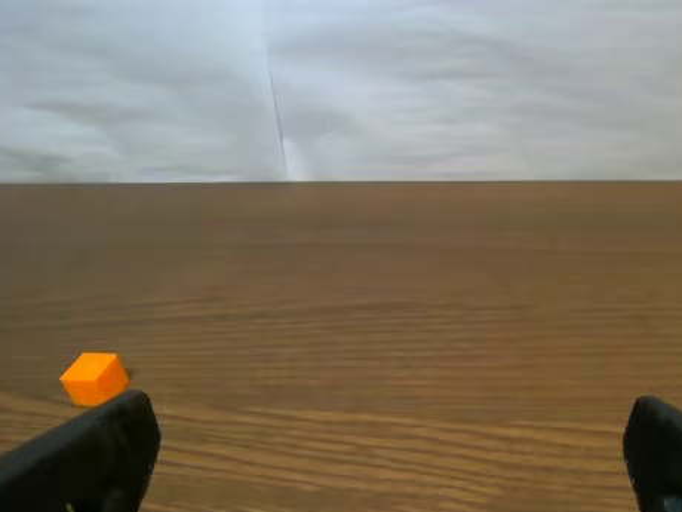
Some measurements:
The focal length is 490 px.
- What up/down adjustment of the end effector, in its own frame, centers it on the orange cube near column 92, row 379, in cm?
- Go 14.3 cm down.
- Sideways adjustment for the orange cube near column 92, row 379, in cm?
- It comes to 20.3 cm to the left.
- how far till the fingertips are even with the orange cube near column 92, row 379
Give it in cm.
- About 17.4 cm.
